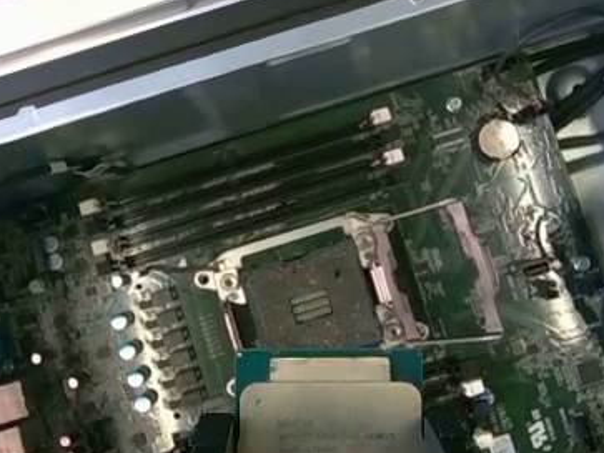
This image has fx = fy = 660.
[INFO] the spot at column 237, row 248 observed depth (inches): 13.0
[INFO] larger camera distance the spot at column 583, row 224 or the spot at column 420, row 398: spot at column 583, row 224
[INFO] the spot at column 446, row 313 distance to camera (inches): 13.0
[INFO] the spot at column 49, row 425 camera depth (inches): 12.9
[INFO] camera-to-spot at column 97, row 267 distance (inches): 12.3
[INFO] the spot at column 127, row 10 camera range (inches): 13.9
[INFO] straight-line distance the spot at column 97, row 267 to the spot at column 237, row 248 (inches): 2.7
